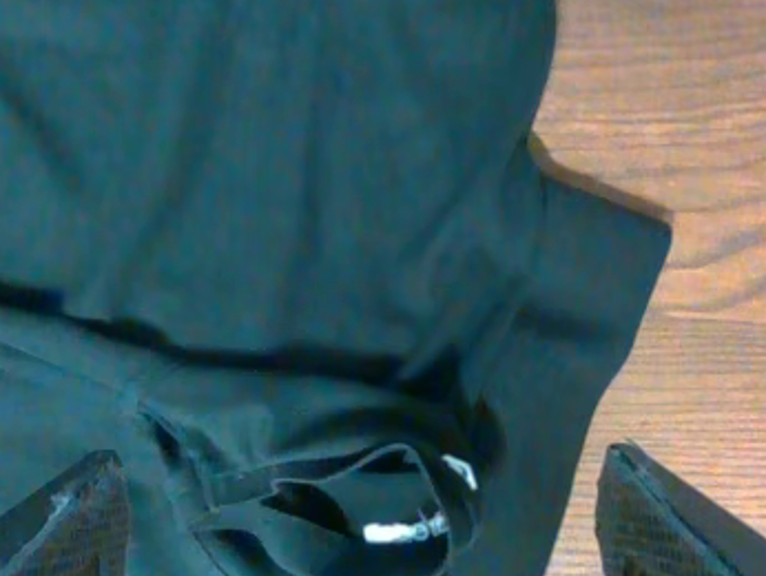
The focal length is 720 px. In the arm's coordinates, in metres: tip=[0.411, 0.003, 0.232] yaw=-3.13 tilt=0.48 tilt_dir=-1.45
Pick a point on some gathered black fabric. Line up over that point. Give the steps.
Gathered black fabric: at (105, 193)
Where the gripper would land: (387, 342)
Offset right in the image ≈ -0.135 m
Offset up in the image ≈ 0.069 m
Image right, in the arm's axes = (cos(yaw), sin(yaw)) = (cos(-3.13), sin(-3.13)) = (-1.000, -0.012)
Image up, in the arm's axes = (-sin(yaw), cos(yaw)) = (0.012, -1.000)
Move = offset right * image right + offset up * image up = -0.135 * (-1.000, -0.012) + 0.069 * (0.012, -1.000) = (0.136, -0.067) m
New position = tip + move = (0.411, 0.003) + (0.136, -0.067) = (0.547, -0.064) m
Distance to move = sqrt(0.136^2 + (-0.067)^2) = 0.152 m
Lined up already (within 0.02 m)? 0.152 >= 0.02, so no
